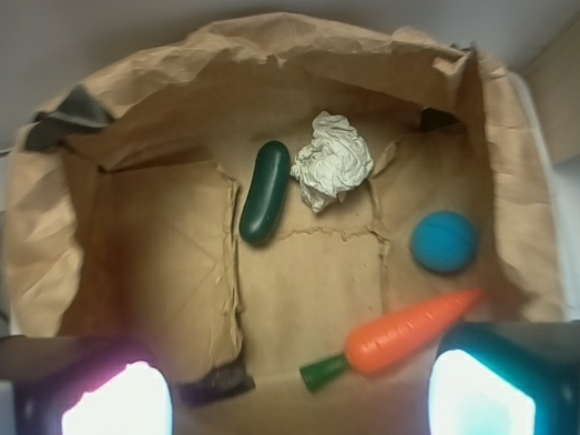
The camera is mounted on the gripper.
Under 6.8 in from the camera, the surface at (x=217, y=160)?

Nope.

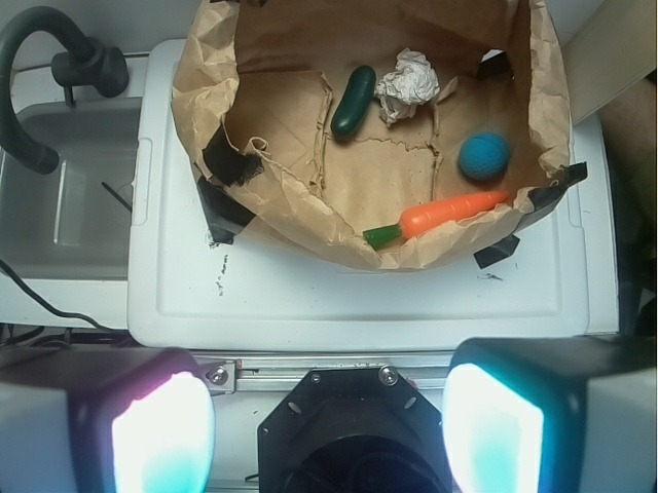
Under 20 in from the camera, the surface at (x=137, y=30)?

Yep.

